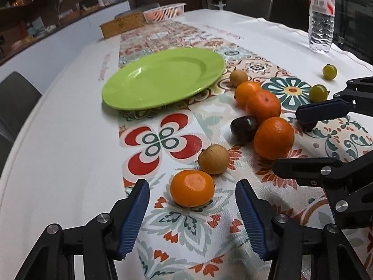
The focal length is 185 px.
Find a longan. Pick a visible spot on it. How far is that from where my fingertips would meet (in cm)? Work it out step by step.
Where the fingertips would meet: at (192, 183), depth ≈ 13.1 cm
Longan: at (214, 159), depth ≈ 15.3 cm
Ahead = object depth - fingertip depth = 15.3 - 13.1 = 2.2 cm
Right of the fingertips ≈ 1.9 cm
Down from the fingertips ≈ -1.5 cm
Distance = √(ahead² + right² + down²) = √(2.2² + 1.9² + (-1.5)²) = 3.3 cm
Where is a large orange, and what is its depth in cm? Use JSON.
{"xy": [274, 136], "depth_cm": 14.5}
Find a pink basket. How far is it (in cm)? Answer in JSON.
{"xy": [164, 13], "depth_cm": 85.5}
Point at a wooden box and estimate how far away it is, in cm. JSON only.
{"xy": [121, 25], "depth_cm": 86.4}
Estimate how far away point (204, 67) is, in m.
0.306
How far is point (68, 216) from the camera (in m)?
0.151
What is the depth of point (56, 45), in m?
1.363
